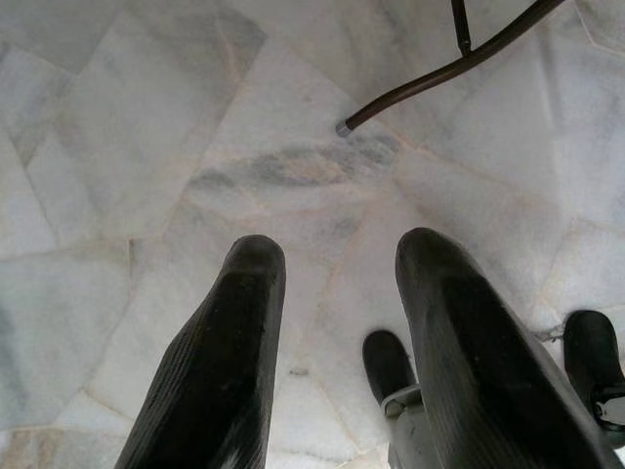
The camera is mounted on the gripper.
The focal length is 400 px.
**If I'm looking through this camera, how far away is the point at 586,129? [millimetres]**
approx. 677 mm

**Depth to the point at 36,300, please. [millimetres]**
approx. 758 mm

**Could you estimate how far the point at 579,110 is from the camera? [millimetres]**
approx. 683 mm

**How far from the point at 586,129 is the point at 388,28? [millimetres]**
approx. 382 mm

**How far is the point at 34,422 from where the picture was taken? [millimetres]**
approx. 721 mm

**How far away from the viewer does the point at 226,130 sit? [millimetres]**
approx. 761 mm

